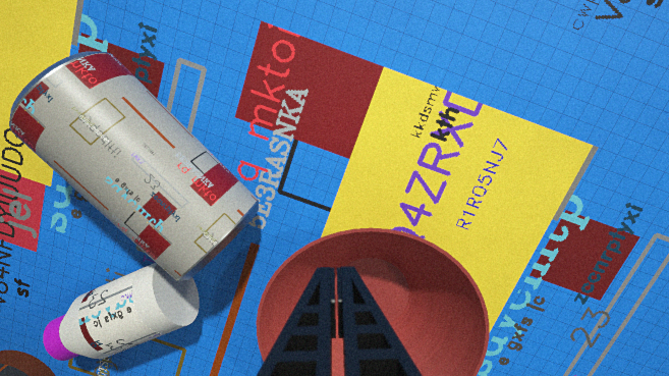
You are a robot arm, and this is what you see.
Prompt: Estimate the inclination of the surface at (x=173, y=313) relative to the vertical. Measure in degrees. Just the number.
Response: 0

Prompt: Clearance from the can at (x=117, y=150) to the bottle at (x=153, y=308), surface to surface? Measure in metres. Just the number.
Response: 0.014

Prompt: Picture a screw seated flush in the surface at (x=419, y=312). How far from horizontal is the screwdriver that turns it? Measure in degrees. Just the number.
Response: 41

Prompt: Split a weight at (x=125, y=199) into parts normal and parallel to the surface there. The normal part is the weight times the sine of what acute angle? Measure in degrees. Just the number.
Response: 88

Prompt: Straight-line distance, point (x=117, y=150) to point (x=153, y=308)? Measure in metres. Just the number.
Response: 0.101

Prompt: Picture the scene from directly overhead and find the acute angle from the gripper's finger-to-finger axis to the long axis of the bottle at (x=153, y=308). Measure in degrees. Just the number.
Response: 24

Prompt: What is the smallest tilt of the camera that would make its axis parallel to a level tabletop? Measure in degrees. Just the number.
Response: 74

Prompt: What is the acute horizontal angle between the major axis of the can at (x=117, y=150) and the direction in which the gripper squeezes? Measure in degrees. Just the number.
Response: 48

